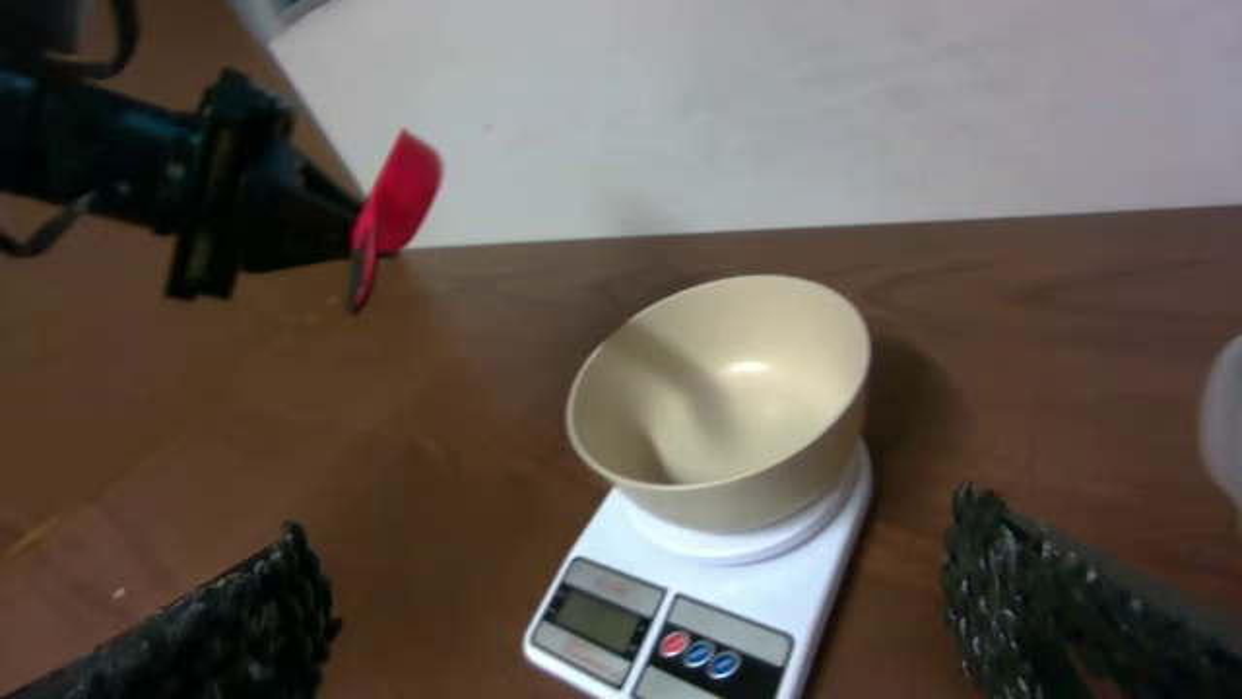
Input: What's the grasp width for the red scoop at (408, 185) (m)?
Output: 0.027m
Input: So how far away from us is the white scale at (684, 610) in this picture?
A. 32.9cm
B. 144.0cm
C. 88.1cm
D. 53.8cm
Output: A.
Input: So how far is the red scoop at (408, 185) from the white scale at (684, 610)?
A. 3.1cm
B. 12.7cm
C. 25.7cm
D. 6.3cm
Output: C.
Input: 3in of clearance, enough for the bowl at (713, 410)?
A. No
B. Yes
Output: A.
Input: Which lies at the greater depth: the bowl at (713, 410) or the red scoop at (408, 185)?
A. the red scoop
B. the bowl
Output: B.
